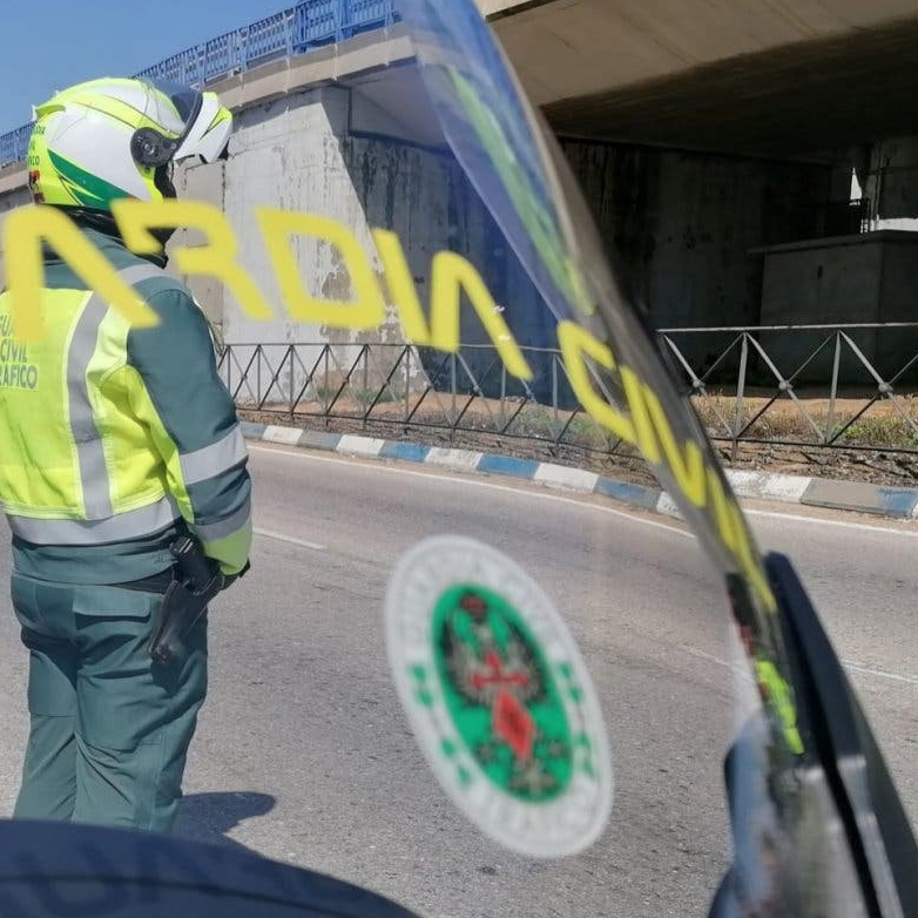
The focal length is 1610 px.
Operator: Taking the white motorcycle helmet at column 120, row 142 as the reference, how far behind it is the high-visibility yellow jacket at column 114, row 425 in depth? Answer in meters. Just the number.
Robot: 0.41
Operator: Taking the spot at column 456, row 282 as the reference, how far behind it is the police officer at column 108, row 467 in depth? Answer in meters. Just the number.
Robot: 0.92
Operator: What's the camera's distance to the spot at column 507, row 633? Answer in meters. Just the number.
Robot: 2.21
